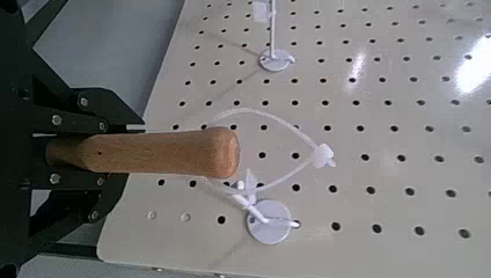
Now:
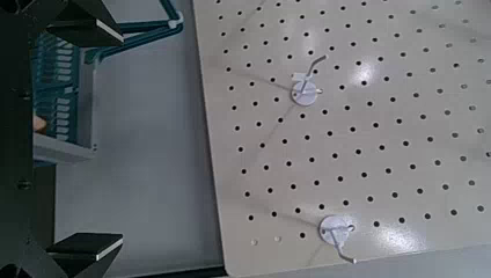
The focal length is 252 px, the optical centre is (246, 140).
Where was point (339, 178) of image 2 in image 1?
[294, 156]
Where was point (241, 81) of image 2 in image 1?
[210, 43]
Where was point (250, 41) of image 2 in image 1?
[233, 13]
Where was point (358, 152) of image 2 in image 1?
[327, 128]
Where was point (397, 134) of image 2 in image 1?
[384, 117]
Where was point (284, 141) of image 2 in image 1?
[235, 103]
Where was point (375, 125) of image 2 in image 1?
[356, 103]
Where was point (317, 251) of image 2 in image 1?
[235, 249]
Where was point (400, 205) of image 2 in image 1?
[376, 206]
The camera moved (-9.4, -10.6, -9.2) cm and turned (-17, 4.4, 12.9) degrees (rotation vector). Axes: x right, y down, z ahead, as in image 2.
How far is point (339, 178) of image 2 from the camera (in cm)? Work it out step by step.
Same point in image 1: (294, 156)
Lens distortion: small
With the camera's turn undone = (294, 156) rotated by (17, -4.4, -12.9) degrees = (269, 72)
Parallax in y = 72 - 178 = -106 px
Pixels from centre = 72 - 140 = -68 px
Depth = (focal length × move down - pixels from centre × move ahead) / parallax = (252 × (-10.6) - (-68) × (-9.2)) / (-106) = (-2671.2 - 625.6) / (-106) = -3296.8 / (-106) = 31.1 cm
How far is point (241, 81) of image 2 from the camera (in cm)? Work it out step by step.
Same point in image 1: (210, 43)
Lens distortion: small
With the camera's turn undone = (210, 43) rotated by (17, -4.4, -12.9) degrees = (147, -44)
Parallax in y = -44 - 81 = -125 px
Pixels from centre = -44 - 140 = -184 px
Depth = (focal length × move down - pixels from centre × move ahead) / parallax = (252 × (-10.6) - (-184) × (-9.2)) / (-125) = (-2671.2 - 1692.8) / (-125) = -4364 / (-125) = 34.9 cm
